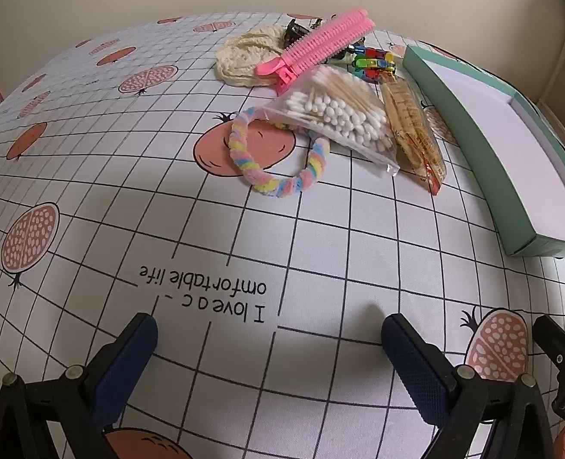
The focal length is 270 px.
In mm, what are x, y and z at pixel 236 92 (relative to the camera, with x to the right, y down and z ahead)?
(-39, -123, 211)

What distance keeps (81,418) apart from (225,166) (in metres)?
0.150

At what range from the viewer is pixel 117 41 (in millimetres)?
361

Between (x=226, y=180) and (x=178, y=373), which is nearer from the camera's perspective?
(x=178, y=373)

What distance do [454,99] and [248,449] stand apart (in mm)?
291

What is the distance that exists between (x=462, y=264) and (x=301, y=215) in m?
0.102

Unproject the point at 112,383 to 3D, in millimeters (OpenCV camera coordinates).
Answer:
(-53, 48, 60)

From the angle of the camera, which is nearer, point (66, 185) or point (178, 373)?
point (178, 373)

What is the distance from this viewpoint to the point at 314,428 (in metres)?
0.087

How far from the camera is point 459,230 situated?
0.472ft

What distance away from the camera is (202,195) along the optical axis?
0.148 meters

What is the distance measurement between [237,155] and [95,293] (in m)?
0.114

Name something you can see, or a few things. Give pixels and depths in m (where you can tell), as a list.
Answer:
- pink hair clip (314,46): 0.171 m
- white grid cloth (139,202): 0.144 m
- pastel fuzzy ring (278,158)

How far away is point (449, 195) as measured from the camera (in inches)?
6.24

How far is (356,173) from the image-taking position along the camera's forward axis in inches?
6.38

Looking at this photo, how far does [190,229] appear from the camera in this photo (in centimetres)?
13.5

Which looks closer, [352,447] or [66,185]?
[352,447]

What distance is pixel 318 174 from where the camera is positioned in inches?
6.11
